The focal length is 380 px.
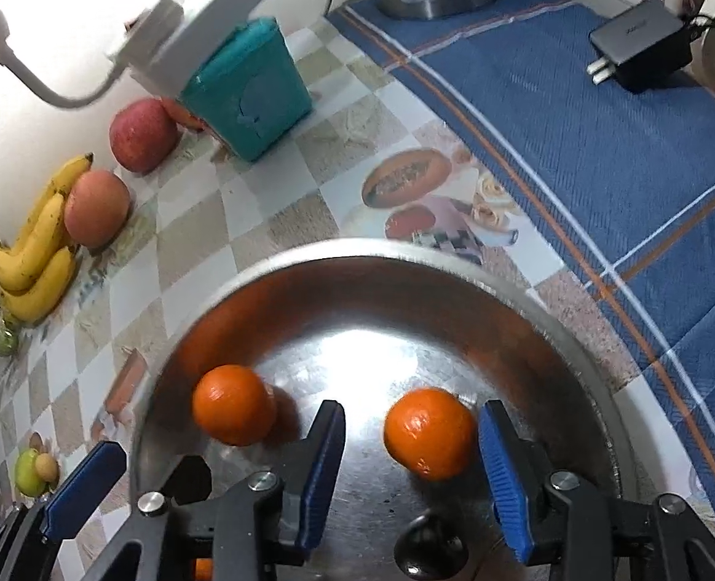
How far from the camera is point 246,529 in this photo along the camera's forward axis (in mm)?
62

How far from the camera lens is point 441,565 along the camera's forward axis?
11.2 centimetres

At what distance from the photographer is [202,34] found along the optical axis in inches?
7.11

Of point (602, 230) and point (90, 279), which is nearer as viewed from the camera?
point (602, 230)

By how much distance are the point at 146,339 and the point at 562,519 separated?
0.27 m

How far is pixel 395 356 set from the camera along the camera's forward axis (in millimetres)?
172

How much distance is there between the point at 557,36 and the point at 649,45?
9.9cm

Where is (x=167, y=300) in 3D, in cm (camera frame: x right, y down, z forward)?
(-13.5, 0.5, 24.4)

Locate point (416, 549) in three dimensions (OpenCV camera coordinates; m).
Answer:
(0.019, 0.097, 0.117)

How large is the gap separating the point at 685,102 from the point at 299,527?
322 millimetres

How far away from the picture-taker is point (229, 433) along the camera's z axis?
15.6 centimetres

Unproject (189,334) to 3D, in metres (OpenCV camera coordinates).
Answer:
(-0.088, 0.021, 0.183)

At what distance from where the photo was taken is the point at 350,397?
0.17 m

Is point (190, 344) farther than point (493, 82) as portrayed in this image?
No

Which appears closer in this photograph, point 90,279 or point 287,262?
point 287,262

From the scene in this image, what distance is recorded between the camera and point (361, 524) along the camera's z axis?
0.485 ft

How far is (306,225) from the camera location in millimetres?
223

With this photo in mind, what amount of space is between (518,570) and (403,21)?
0.42 metres

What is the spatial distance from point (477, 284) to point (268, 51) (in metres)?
0.21

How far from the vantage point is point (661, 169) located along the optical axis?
6.19 inches

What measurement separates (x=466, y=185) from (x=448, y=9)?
0.23 meters

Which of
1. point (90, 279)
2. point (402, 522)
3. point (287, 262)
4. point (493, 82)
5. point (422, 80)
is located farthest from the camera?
point (90, 279)

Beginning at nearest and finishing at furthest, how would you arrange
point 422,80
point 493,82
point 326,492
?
point 326,492, point 493,82, point 422,80
